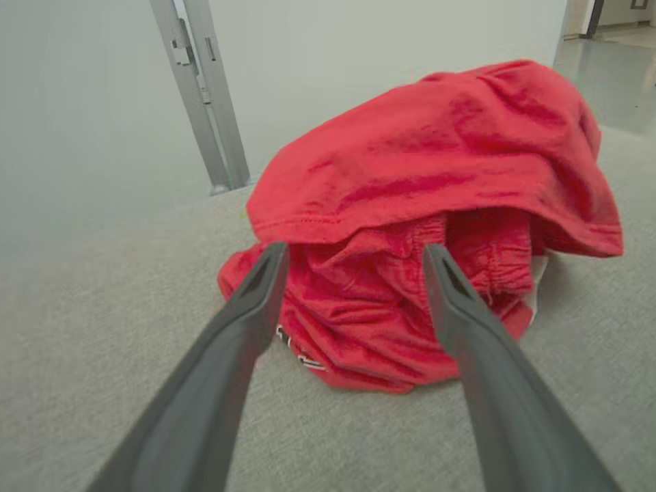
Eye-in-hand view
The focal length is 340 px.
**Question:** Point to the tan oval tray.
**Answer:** Not in view

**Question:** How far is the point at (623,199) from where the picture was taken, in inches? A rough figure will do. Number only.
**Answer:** 12

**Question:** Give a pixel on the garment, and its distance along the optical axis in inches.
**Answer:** (441,157), 7 in

